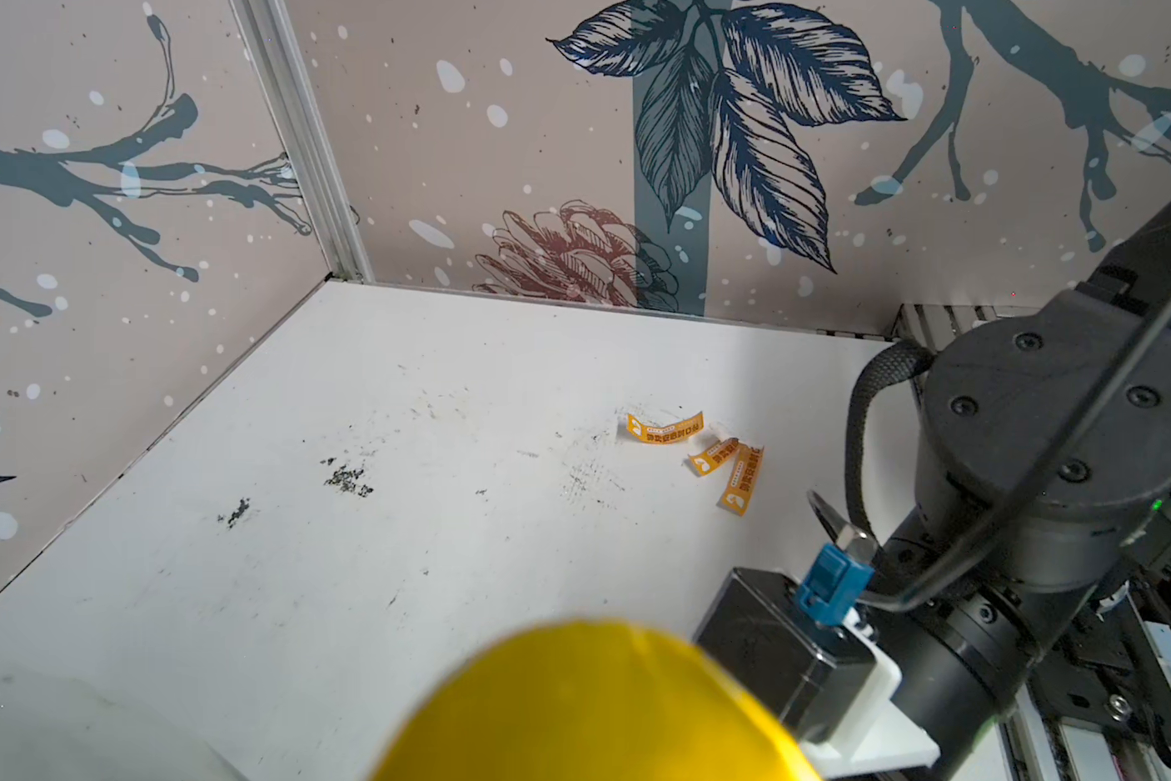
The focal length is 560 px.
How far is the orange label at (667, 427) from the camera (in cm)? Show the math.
True span: about 6.8 cm
Edge pixels: (627, 429), (702, 427)
Span in pixels = sqrt((702 - 627)^2 + (429 - 427)^2) = 75 px
Distance = focal length * true span / span in pixels = 560 * 6.8 / 75 = 50.8 cm
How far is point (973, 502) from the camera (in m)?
0.161
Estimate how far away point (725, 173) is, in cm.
58.9
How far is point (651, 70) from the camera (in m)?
0.542
